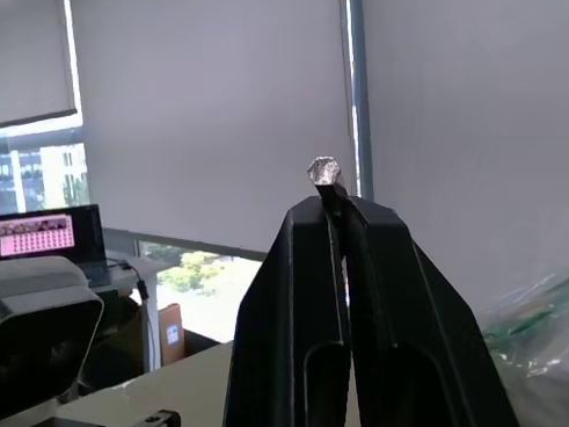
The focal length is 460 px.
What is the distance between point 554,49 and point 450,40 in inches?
6.02

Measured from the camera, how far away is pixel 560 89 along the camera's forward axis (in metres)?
0.637

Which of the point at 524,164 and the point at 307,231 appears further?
the point at 524,164

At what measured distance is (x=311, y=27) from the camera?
0.893 metres

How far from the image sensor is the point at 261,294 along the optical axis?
0.231ft

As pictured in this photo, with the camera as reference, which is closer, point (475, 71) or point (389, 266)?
point (389, 266)

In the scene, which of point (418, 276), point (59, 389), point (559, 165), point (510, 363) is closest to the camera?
point (418, 276)

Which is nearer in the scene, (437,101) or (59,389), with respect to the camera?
(59,389)

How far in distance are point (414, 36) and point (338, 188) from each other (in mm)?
757

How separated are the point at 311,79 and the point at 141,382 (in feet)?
2.070

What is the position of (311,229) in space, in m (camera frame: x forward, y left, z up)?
(0.079, -0.005, -0.003)

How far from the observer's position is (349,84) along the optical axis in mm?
850

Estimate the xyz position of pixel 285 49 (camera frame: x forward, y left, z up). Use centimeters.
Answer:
(94.0, -0.2, 34.3)

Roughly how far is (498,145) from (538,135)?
2.26 inches

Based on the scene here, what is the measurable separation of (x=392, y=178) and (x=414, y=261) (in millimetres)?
790

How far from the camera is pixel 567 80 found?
24.74 inches

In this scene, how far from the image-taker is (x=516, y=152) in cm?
69.4

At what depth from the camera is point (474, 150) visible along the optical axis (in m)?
0.735

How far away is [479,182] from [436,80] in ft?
0.596

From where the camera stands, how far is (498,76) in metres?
0.688

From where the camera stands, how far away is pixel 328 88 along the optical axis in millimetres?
894

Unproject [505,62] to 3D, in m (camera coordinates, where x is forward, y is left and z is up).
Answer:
(0.676, -0.330, 0.226)

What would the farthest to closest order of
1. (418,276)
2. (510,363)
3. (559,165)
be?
1. (559,165)
2. (510,363)
3. (418,276)
